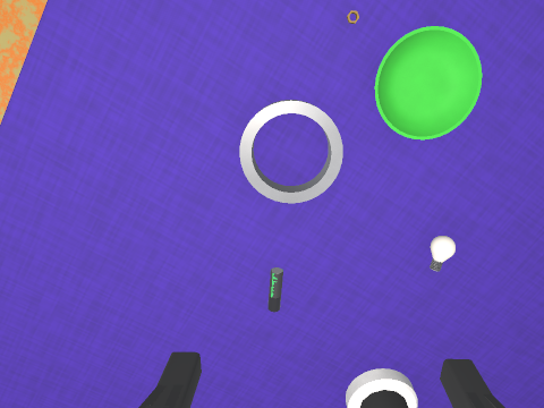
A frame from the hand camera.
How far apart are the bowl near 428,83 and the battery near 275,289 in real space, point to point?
264 millimeters

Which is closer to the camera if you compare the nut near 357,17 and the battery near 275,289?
The nut

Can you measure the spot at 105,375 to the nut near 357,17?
498 millimeters

